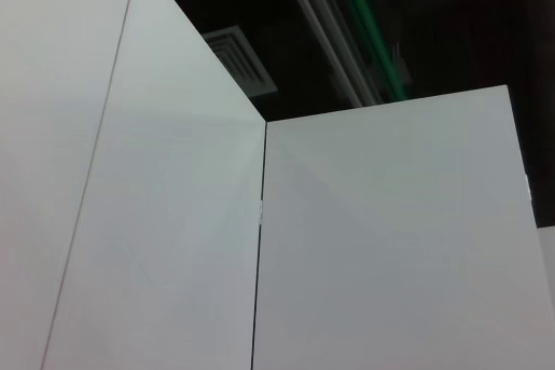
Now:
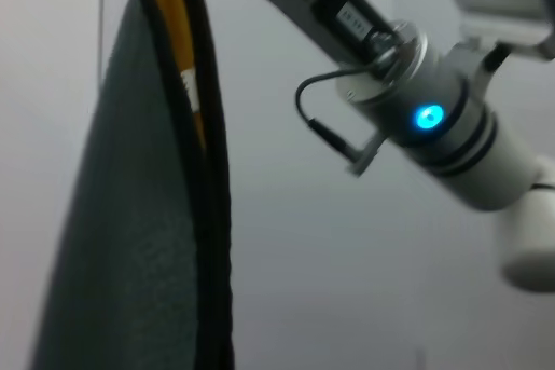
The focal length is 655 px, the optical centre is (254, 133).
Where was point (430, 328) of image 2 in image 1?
out of view
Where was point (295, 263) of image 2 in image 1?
out of view
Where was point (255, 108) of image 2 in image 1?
out of view
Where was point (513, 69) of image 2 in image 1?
out of view
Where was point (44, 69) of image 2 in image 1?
out of view
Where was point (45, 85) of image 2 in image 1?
out of view
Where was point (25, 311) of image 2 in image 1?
out of view
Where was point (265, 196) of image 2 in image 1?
out of view
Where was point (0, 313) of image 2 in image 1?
out of view
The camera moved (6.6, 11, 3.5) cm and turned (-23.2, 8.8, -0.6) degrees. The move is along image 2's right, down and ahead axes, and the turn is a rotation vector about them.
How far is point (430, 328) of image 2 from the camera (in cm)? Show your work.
Same point in image 1: out of view, so can't triangulate
Depth: about 131.1 cm
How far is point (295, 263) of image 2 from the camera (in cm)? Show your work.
Same point in image 1: out of view, so can't triangulate
Depth: about 79.5 cm
